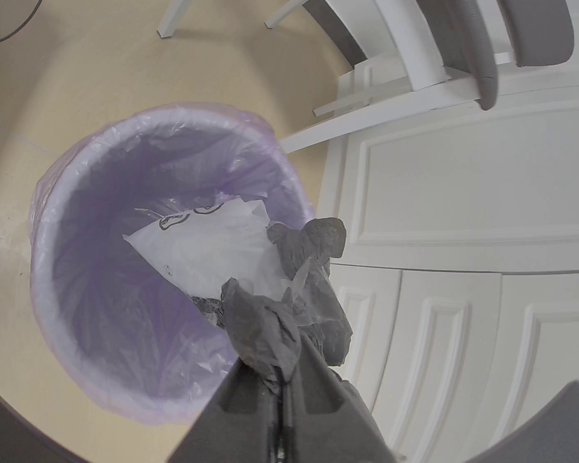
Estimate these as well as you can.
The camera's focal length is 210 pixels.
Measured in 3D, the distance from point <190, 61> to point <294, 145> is 0.302 m.
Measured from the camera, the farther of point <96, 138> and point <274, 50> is point <274, 50>.
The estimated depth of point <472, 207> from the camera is 0.338 m.
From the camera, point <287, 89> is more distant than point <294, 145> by 0.222 m.
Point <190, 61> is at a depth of 0.341 m.
